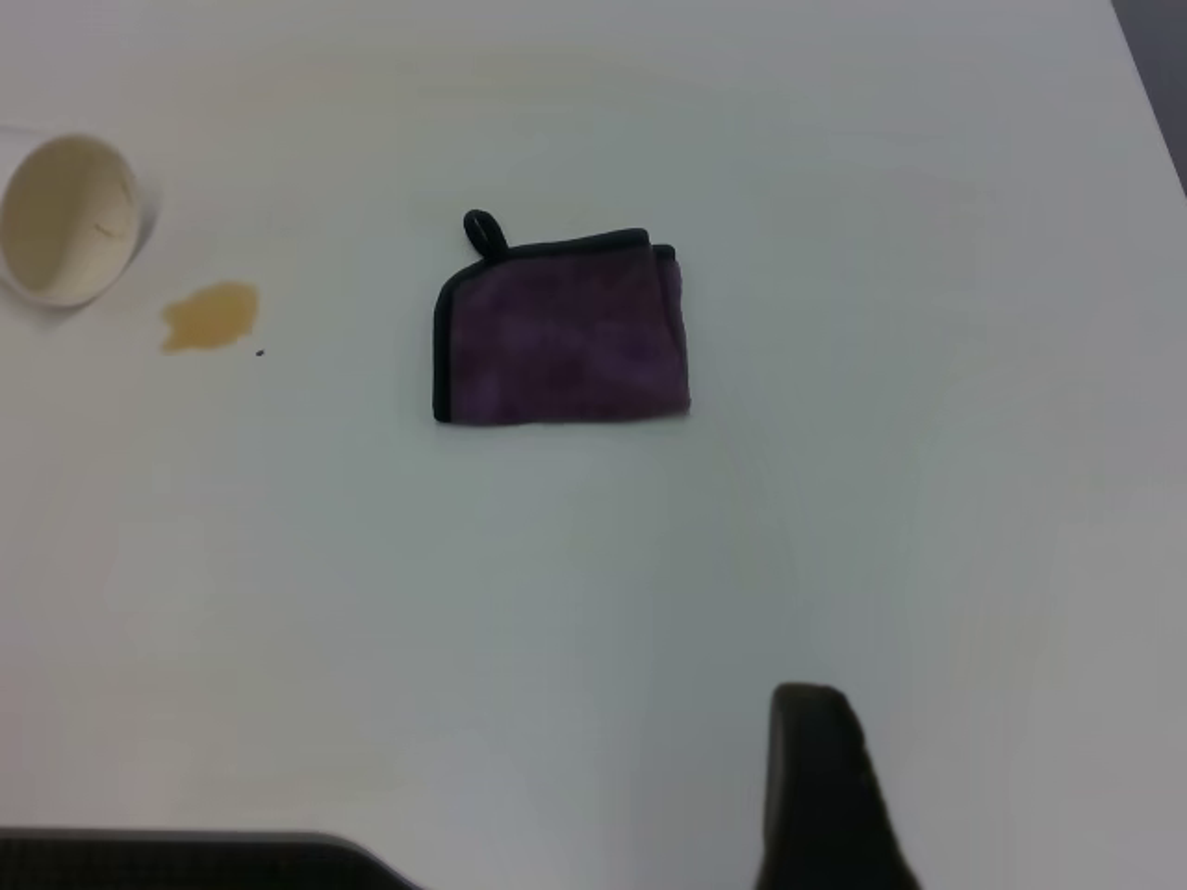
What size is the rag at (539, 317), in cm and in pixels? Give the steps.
Actual span ≈ 12.9 cm
Endpoints: (434, 317), (683, 317)
Span in the image = 683 - 434 = 249 px
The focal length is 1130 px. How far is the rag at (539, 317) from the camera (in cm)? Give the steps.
Distance = focal length × actual span / span in the image = 1130 × 12.9 / 249 = 58.5 cm
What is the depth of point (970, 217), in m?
0.633
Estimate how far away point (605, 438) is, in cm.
55.5
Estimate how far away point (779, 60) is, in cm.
70.6
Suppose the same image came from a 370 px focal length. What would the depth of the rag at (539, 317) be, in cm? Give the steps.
Distance = focal length × actual span / span in the image = 370 × 12.9 / 249 = 19.2 cm
